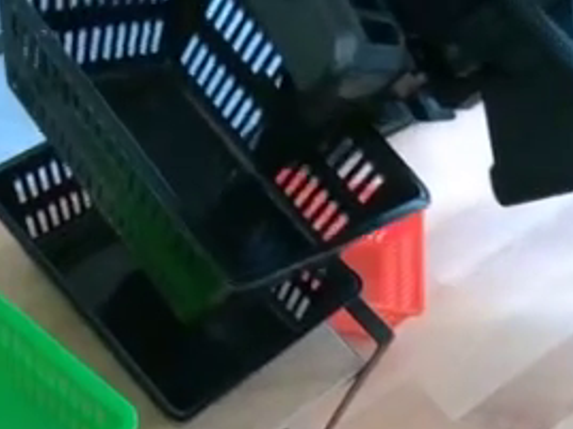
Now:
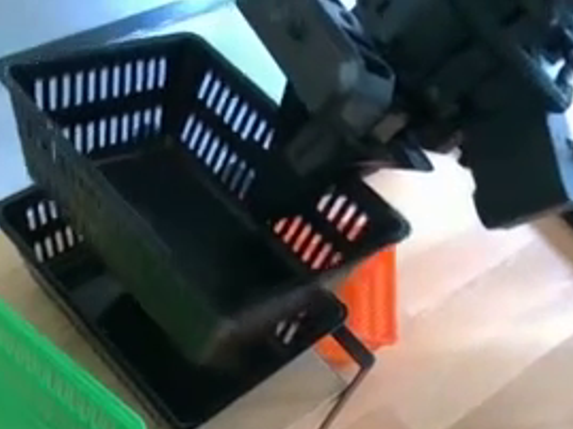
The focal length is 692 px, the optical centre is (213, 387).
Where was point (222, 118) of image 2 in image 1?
moved
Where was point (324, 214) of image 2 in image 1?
[336, 171]
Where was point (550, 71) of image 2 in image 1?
moved
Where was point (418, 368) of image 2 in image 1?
[448, 339]
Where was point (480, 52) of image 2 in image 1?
moved
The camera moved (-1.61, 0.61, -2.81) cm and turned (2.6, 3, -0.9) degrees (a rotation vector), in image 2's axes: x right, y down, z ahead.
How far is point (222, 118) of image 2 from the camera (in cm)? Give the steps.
Match in image 1: it moved, so can't triangulate
Estimated depth ~ 37.6 cm
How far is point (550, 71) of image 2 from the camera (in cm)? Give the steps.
Match in image 1: it moved, so can't triangulate
Estimated depth ~ 26.1 cm
